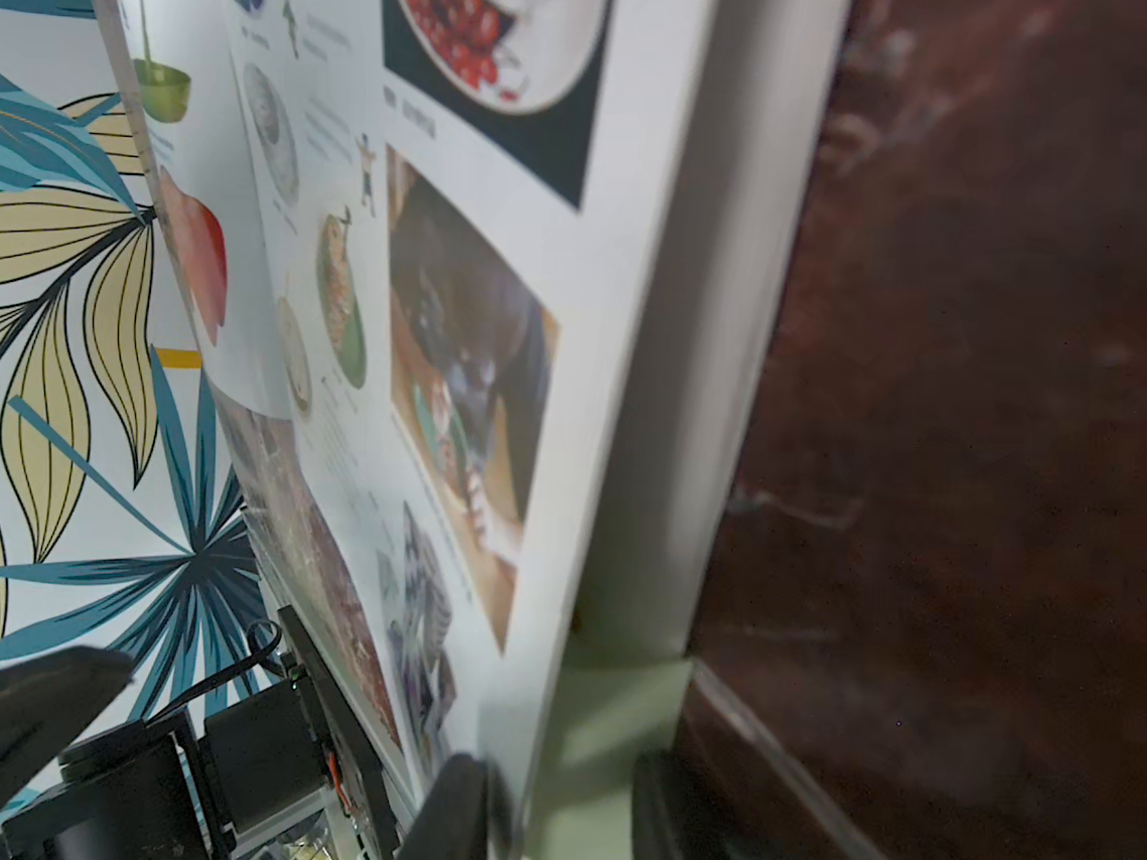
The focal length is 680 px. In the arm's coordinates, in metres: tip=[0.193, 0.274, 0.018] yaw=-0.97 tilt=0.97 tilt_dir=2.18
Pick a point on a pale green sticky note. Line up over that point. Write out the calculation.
Pale green sticky note: at (617, 706)
Spot straight below the gripper: (562, 787)
Error right in the image ≈ 0.005 m
Error up in the image ≈ 0.017 m
Image right, in the arm's axes = (cos(yaw), sin(yaw)) = (cos(-0.97), sin(-0.97)) = (0.565, -0.825)
Image up, in the arm's axes = (-sin(yaw), cos(yaw)) = (0.825, 0.565)
Move = error right × image right + error up × image up = 0.005 × (0.565, -0.825) + 0.017 × (0.825, 0.565) = (0.017, 0.005) m
Goal = tip + move = (0.193, 0.274) + (0.017, 0.005) = (0.210, 0.279) m
Length of the move = √(0.017² + 0.005²) = 0.018 m
Lined up already (within 0.02 m)? 0.018 < 0.02, so yes
